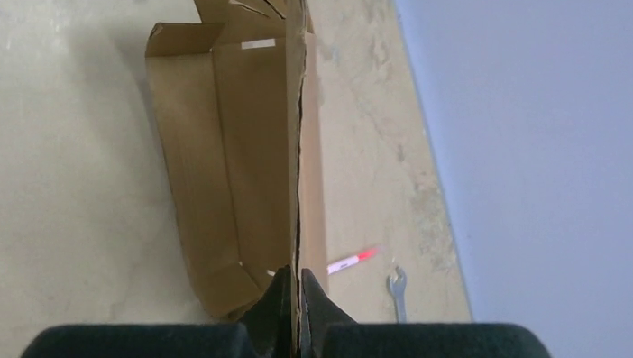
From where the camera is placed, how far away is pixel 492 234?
1.979 ft

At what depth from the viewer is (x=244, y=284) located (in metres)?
0.308

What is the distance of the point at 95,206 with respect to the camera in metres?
0.261

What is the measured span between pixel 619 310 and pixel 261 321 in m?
0.622

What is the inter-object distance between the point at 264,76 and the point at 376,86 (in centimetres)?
25.3

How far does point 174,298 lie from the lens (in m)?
0.298

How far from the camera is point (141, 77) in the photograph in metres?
0.287

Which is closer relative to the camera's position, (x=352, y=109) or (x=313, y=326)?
(x=313, y=326)

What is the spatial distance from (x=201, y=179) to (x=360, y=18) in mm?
289

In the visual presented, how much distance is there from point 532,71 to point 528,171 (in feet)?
0.431

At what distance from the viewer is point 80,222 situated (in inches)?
10.02

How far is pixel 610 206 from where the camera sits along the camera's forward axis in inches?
19.10

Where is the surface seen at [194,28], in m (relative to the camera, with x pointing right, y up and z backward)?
(-0.080, 0.098, -0.255)

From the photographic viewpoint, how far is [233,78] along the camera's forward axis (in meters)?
0.278

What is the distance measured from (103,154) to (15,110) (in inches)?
2.19

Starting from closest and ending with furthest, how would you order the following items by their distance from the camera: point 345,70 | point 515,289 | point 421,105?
point 345,70 < point 421,105 < point 515,289

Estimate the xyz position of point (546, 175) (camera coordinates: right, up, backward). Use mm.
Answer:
(299, 4, -518)

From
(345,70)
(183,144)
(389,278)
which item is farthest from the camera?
(389,278)

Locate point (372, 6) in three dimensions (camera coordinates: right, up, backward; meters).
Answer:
(0.068, 0.209, -0.486)

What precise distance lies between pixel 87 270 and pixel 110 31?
0.168 metres

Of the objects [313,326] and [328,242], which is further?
[328,242]

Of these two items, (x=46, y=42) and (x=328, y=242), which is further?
(x=328, y=242)

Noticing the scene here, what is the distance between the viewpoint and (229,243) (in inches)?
12.42
